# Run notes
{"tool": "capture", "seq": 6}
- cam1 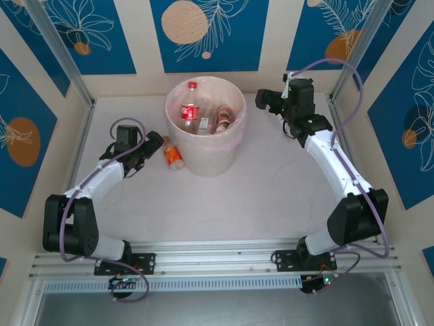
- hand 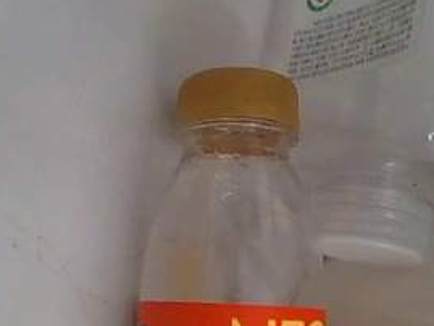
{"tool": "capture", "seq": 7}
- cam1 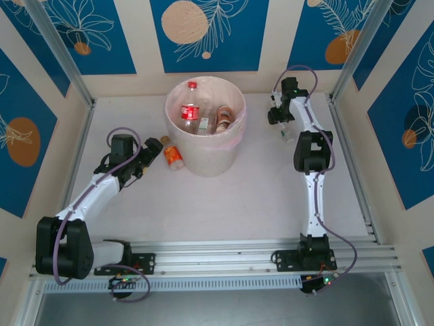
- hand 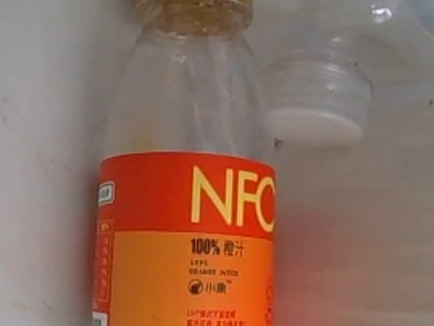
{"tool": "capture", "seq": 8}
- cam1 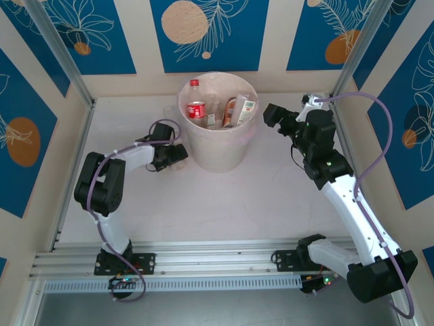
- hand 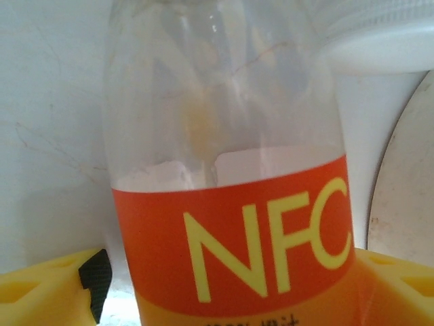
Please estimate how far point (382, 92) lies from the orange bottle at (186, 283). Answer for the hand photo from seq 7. 11.4 cm.
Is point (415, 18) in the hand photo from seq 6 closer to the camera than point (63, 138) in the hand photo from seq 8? No.
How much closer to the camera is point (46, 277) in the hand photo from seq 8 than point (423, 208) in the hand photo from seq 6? 14.2 cm.
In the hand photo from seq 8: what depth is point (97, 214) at 8.9 cm.
